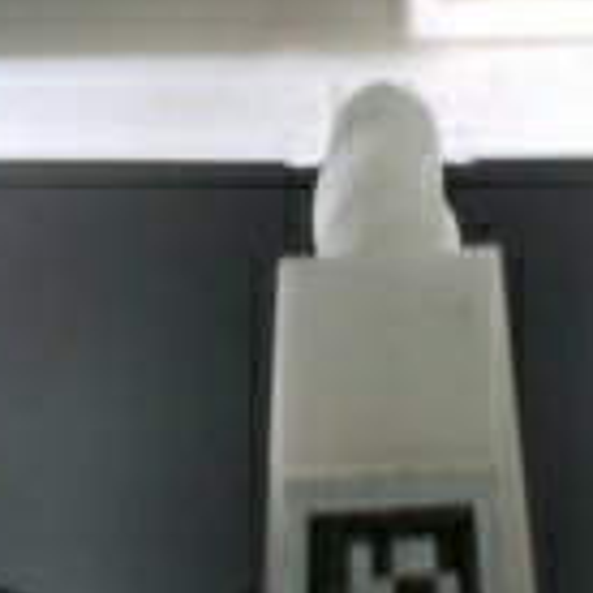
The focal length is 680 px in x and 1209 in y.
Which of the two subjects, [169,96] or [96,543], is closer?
[169,96]

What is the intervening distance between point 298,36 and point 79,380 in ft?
0.54

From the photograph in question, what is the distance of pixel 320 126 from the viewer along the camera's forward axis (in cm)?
18.6

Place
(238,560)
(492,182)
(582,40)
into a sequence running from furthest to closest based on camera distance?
(238,560), (492,182), (582,40)

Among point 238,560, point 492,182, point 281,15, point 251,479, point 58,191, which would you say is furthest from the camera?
point 238,560

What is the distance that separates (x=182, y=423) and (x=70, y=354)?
1.92 inches

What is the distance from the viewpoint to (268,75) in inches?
7.18

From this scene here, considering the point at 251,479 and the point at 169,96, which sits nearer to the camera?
the point at 169,96

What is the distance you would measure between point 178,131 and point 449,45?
0.08m

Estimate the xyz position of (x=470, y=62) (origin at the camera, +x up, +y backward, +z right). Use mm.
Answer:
(34, -172, 45)

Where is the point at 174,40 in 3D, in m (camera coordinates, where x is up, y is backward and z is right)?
(0.039, -0.188, -0.033)

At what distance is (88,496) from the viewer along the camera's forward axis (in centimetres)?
34.3

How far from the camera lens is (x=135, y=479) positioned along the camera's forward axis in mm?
332

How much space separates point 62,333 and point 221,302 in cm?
7.0

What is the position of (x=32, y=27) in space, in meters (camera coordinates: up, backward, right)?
(0.042, -0.197, -0.073)

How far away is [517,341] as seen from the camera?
253mm

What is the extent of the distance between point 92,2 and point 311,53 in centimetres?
6.5

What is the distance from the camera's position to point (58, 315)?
286 millimetres

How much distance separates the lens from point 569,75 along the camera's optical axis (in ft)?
0.55

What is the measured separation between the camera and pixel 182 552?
0.35 m

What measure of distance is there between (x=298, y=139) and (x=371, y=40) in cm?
2.6

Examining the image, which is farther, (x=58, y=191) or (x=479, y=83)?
(x=58, y=191)

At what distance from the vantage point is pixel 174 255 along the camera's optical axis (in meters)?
0.26
